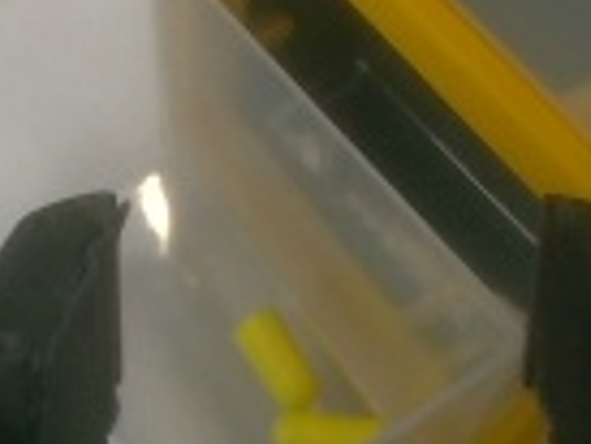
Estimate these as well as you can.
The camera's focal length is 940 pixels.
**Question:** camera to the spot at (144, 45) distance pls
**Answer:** Roughly 22.2 centimetres.

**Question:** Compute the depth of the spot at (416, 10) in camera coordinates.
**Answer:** Roughly 17.2 centimetres.

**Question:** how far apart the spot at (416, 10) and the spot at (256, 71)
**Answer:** Roughly 3.5 centimetres.

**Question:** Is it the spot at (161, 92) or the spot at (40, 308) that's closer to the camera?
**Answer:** The spot at (40, 308).

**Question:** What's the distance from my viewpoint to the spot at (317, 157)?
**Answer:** Roughly 18.5 centimetres.

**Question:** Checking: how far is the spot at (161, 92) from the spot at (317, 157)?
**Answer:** Roughly 6.6 centimetres.

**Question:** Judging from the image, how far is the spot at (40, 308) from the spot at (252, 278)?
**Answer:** Roughly 17.9 centimetres.

